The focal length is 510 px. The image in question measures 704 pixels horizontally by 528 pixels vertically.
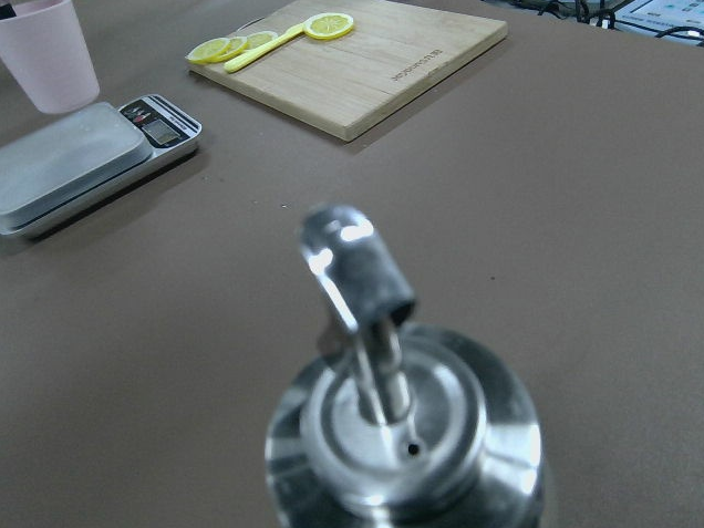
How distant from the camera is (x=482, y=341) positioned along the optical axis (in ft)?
0.978

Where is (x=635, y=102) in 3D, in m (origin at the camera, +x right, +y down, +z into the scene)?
(0.241, -0.137, 0.431)

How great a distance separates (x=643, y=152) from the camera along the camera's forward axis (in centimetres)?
38.6

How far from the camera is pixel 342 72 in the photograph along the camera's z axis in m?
0.542

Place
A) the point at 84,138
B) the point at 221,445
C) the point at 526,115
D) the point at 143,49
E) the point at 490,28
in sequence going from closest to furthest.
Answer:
the point at 221,445 < the point at 526,115 < the point at 84,138 < the point at 490,28 < the point at 143,49

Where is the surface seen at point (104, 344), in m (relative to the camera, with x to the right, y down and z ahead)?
(-0.171, 0.056, 0.355)

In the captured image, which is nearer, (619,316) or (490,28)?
(619,316)

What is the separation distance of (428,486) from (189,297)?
0.317 metres

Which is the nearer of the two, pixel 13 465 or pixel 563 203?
pixel 13 465

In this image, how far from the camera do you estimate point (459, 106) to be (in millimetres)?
480

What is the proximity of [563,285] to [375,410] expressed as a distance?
0.258m

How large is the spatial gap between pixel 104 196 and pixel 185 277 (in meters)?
0.157

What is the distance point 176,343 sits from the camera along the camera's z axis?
0.343 m

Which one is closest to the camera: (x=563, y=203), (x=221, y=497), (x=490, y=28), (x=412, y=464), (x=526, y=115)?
(x=412, y=464)

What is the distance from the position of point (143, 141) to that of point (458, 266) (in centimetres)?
32.2

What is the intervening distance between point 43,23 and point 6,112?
387mm

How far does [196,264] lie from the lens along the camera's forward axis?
0.397m

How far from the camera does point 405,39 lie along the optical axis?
570 millimetres

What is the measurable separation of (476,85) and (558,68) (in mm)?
80

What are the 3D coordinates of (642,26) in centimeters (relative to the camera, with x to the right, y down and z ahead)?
(38.0, -31.2, 66.4)

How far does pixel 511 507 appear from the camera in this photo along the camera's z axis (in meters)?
0.086

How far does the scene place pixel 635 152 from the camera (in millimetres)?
388

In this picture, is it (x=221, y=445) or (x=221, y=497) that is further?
(x=221, y=445)
